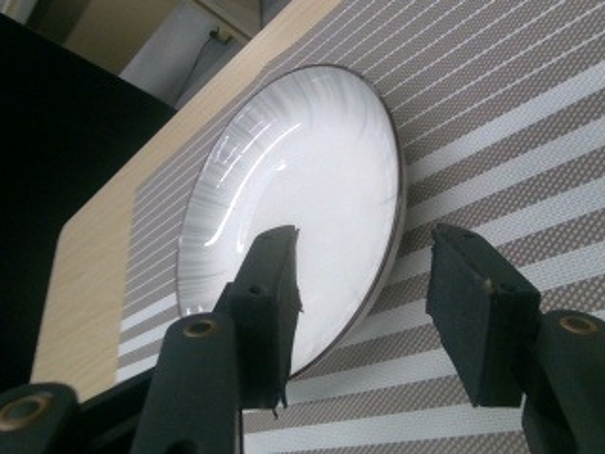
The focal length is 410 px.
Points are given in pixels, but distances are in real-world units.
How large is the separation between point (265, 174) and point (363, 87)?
100 millimetres

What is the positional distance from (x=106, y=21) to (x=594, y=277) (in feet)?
5.744

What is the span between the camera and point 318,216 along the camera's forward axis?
24.9 cm

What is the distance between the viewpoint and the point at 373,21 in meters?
0.260

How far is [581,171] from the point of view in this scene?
0.152 metres

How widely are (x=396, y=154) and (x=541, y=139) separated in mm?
60

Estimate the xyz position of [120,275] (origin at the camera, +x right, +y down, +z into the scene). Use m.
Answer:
(-0.190, 0.050, 0.440)

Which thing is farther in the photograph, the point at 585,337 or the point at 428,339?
the point at 428,339

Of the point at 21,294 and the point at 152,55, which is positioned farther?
the point at 152,55

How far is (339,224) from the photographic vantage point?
23.5cm

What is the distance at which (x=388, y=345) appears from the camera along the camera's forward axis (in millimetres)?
193

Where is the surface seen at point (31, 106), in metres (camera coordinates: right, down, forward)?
(-0.813, -0.361, 1.277)

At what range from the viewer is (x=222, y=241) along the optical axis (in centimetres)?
29.4

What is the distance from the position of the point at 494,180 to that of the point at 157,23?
1671 mm

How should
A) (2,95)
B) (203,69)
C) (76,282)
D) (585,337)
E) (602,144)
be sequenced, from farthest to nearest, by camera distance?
1. (203,69)
2. (2,95)
3. (76,282)
4. (602,144)
5. (585,337)

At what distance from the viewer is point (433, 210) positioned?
194 mm

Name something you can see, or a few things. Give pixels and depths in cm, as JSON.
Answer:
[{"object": "placemat", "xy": [571, 142], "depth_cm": 15.7}, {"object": "plate", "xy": [305, 199], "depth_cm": 26.0}]

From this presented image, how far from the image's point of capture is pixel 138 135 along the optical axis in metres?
1.465
